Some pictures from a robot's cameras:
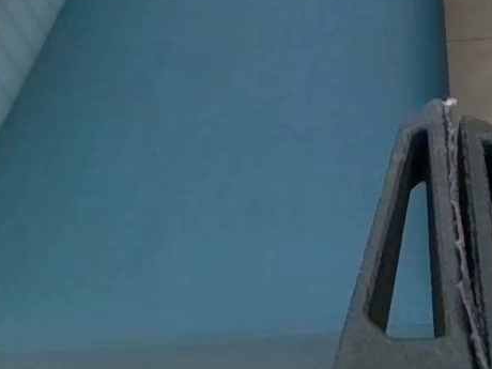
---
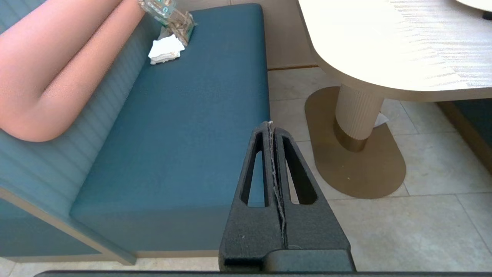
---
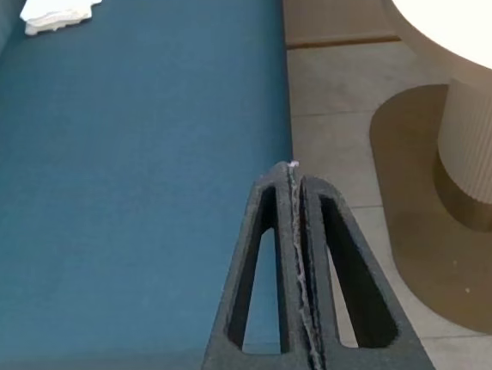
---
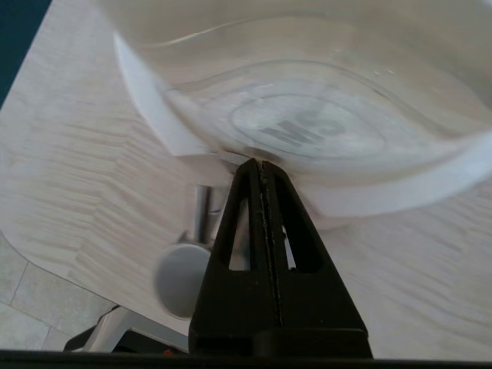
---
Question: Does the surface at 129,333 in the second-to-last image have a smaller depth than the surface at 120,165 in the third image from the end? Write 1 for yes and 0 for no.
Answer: 1

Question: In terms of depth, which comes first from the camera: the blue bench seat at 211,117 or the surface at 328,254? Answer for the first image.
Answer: the surface at 328,254

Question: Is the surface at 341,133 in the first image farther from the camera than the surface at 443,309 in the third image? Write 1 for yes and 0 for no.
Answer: 0

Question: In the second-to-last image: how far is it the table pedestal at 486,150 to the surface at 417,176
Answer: 26.4cm

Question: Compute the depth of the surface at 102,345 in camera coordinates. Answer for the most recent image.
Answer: 86.4cm

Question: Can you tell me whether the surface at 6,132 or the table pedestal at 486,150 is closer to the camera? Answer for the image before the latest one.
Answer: the surface at 6,132

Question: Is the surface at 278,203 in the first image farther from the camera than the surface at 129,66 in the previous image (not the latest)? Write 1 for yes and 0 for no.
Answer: 0

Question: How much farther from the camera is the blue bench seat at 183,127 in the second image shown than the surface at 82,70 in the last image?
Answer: 33.2cm

